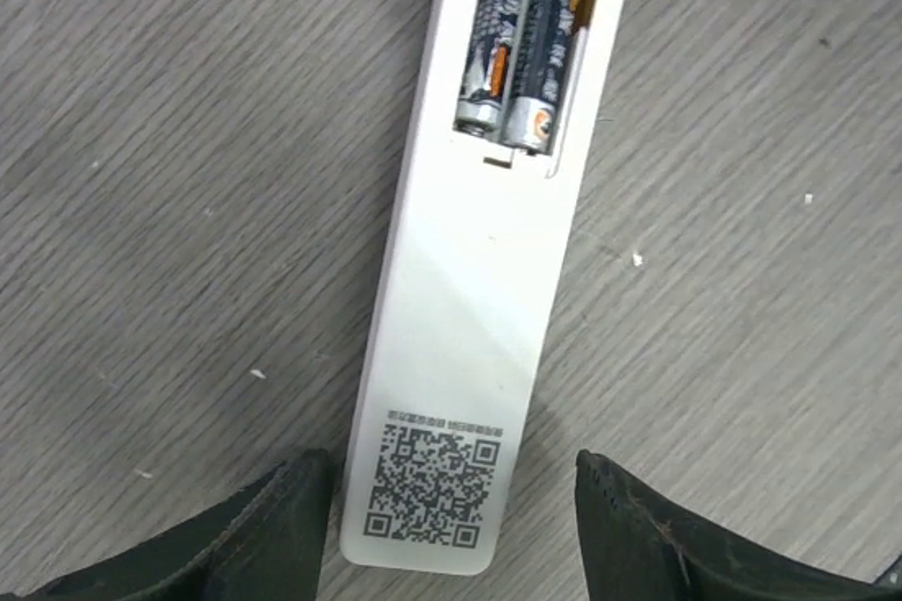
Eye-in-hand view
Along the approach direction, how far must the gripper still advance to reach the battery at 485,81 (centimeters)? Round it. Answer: 5 cm.
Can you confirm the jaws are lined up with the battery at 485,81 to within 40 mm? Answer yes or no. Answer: No.
